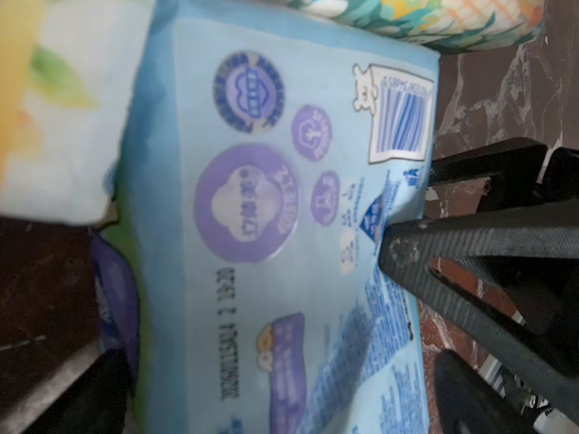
Quick one: fingertip distance to the blue-green tissue pack? 2.3 in
